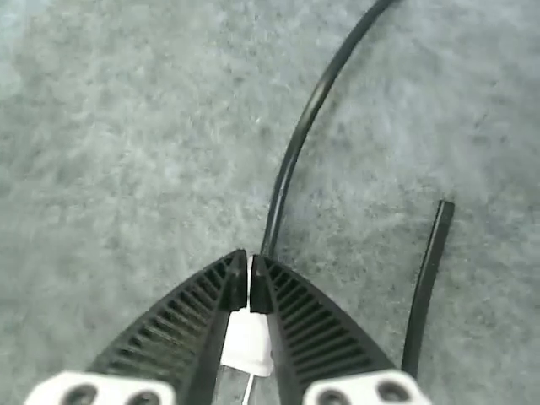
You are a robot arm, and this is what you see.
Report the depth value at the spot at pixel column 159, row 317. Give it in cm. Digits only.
9.4
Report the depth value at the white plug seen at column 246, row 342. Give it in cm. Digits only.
13.1
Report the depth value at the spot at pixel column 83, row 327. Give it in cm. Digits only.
15.2
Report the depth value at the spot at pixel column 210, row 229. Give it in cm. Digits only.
14.9
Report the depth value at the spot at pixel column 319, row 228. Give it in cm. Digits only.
14.4
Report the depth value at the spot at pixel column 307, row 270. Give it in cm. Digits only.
14.3
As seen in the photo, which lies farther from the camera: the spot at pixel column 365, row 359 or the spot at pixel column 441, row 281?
spot at pixel column 441, row 281
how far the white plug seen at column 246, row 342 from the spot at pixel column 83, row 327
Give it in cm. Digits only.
6.9
